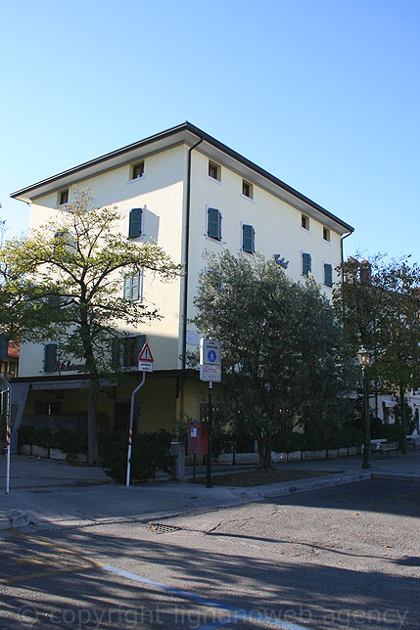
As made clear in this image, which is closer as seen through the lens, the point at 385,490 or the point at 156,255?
the point at 385,490

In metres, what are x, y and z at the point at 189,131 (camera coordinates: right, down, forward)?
(-0.75, -6.72, 20.36)

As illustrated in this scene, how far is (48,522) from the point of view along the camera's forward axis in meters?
8.17

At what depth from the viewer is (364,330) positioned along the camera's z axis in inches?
938

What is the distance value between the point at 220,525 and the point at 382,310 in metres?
17.2

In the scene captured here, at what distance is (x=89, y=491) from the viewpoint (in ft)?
36.9

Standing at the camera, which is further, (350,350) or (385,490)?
(350,350)

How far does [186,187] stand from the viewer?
67.3 feet

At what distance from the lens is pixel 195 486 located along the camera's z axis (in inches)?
489

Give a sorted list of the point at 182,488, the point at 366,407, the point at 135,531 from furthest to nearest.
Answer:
the point at 366,407 → the point at 182,488 → the point at 135,531

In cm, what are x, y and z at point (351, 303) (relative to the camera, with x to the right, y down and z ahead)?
(613, -49, 2410)

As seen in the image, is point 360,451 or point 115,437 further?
point 360,451

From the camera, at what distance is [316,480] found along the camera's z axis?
13390 millimetres

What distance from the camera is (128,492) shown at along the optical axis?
440 inches

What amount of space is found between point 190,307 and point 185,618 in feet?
51.9

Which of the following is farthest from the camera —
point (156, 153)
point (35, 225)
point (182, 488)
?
point (35, 225)

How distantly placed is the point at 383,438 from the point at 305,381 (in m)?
15.1

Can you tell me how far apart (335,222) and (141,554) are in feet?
85.6

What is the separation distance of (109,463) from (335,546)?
6.70 metres

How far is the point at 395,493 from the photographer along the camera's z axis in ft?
39.9

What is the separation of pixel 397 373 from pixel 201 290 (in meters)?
11.3

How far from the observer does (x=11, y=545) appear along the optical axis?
22.2 feet

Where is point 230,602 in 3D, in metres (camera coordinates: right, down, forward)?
(0.17, 2.43, 4.74)
